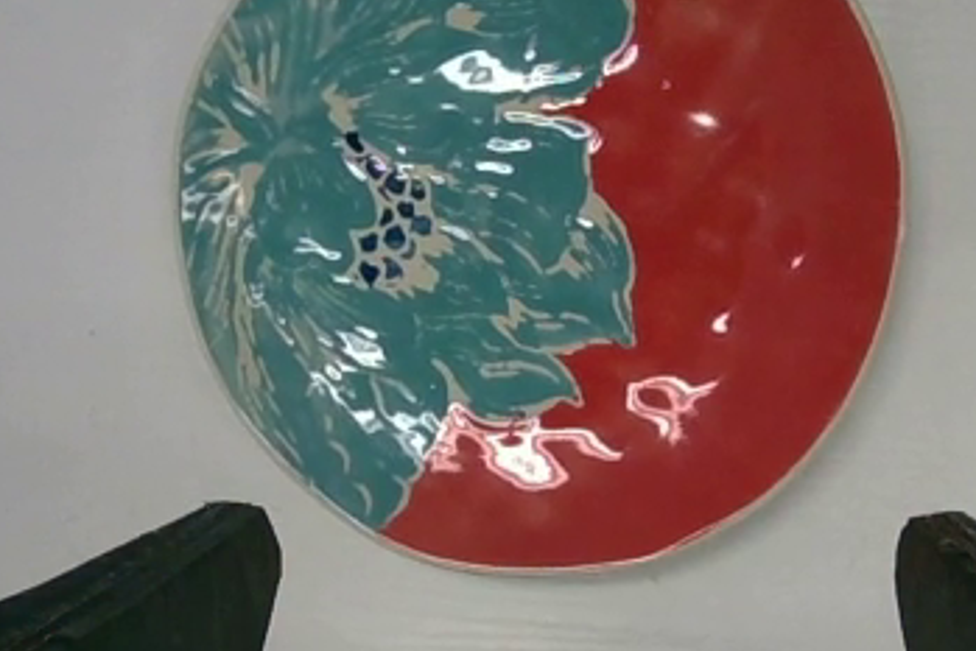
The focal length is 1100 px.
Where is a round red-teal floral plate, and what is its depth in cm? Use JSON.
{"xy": [541, 135], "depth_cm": 32.7}
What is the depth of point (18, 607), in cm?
10.1
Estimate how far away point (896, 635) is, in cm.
34.2
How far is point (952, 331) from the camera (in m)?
0.33
